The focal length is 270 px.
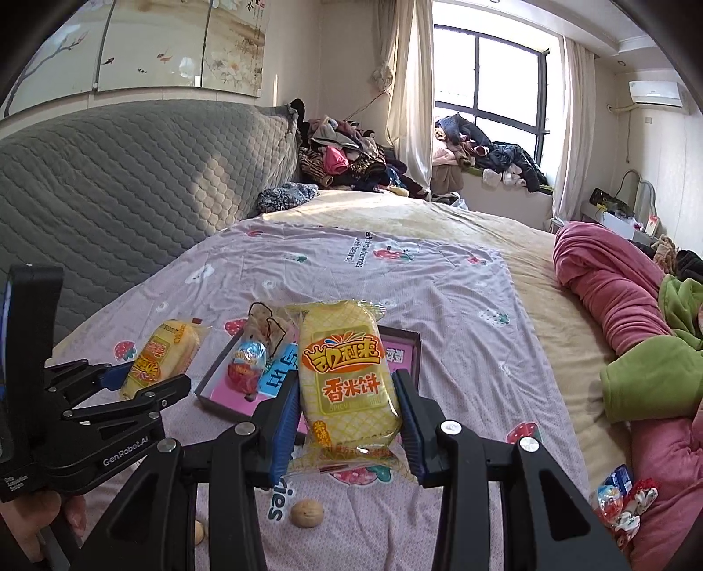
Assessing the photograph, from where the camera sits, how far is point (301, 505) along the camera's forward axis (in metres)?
0.225

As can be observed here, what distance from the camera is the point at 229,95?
41.86 inches

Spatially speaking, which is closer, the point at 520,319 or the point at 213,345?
the point at 213,345

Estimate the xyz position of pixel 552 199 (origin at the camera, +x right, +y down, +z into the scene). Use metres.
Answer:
(2.128, -1.133, 2.065)

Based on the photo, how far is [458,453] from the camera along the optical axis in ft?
0.199

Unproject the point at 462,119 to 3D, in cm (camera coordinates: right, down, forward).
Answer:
(127.9, -211.3, 229.0)

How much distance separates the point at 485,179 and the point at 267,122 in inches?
81.80

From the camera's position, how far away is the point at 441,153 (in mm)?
2152

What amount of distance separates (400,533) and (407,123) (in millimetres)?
2632

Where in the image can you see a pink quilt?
[615,285]

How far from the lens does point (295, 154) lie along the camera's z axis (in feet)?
5.009

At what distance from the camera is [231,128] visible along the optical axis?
95.4 cm

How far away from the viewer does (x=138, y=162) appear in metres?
0.551

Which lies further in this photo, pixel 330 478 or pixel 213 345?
pixel 213 345

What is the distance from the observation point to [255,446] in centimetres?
6.8

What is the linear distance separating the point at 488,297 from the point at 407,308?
9.02 inches

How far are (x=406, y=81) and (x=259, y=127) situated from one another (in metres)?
1.574

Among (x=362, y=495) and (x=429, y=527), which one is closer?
(x=429, y=527)
